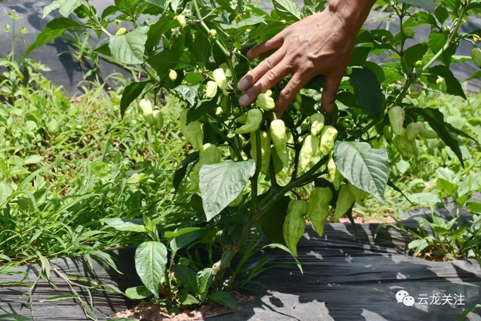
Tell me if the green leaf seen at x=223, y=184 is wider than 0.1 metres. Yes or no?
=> no
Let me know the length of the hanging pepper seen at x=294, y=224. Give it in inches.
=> 3
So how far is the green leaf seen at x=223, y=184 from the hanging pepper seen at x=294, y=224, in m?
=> 0.17
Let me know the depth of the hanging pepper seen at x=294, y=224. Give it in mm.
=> 1125
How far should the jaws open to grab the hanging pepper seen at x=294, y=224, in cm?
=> 3
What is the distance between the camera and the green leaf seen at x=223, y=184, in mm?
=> 995
